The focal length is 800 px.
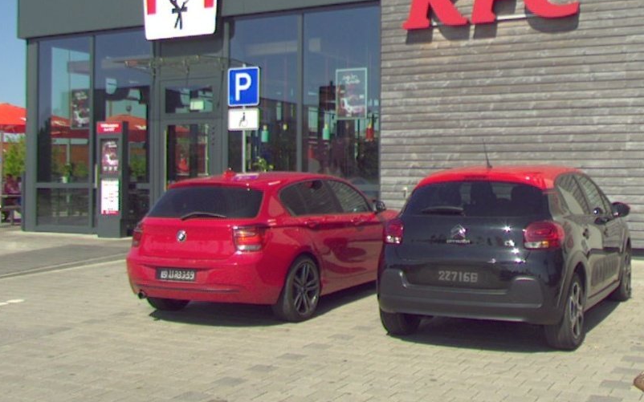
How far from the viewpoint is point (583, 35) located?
451 inches

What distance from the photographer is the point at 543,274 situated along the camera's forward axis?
237 inches

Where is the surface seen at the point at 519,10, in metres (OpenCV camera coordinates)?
(3.06, -2.86, 11.99)

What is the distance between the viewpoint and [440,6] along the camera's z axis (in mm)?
12486

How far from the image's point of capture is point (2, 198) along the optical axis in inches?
790

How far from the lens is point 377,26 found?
13.4 meters

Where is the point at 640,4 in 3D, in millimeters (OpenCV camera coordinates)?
(4574, -2747, 11033)

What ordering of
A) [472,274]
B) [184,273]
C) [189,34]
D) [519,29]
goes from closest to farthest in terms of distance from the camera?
[472,274]
[184,273]
[519,29]
[189,34]

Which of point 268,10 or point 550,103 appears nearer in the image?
point 550,103

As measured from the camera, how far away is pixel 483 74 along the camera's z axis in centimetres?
1230

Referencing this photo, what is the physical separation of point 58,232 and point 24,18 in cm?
452

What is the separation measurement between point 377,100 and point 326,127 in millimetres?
2566

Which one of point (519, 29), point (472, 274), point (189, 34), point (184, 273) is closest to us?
point (472, 274)

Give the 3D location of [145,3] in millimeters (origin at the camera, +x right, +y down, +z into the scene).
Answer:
(-3358, -3710, 15643)

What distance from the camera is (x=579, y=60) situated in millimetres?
11507

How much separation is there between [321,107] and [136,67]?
3594 millimetres

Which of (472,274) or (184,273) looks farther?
(184,273)

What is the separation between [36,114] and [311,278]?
11709 millimetres

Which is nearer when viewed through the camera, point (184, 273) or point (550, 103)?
point (184, 273)

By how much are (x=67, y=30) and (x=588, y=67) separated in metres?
10.8

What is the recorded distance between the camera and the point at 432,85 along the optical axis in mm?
12757

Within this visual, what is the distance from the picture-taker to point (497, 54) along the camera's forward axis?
1219 centimetres

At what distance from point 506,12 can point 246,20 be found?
500 cm
